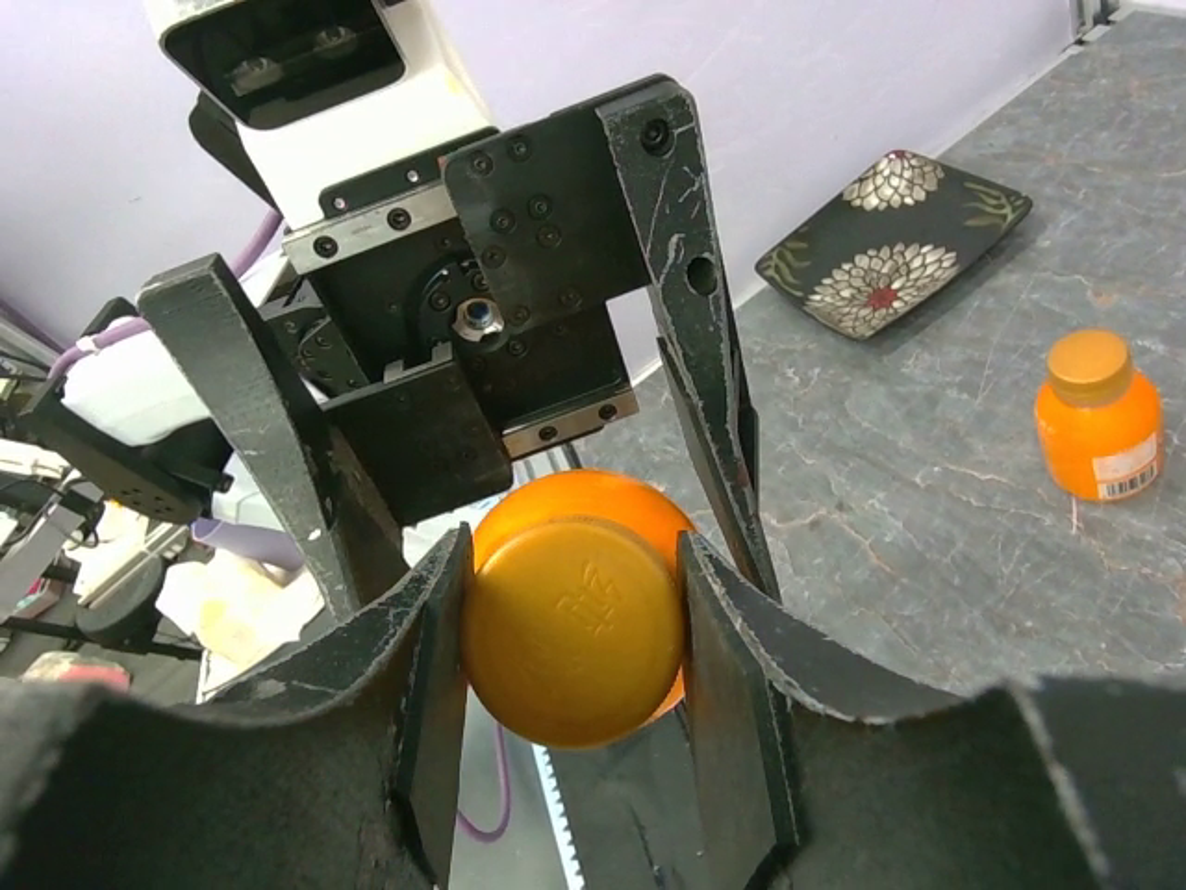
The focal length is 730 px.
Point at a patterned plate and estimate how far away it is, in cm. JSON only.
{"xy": [916, 217], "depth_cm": 68.8}
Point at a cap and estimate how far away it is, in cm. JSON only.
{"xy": [1088, 366], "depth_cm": 40.1}
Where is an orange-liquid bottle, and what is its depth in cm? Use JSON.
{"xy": [1097, 408], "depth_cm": 41.0}
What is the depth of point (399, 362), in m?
0.210
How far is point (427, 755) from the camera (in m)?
0.098
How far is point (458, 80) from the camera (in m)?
0.175
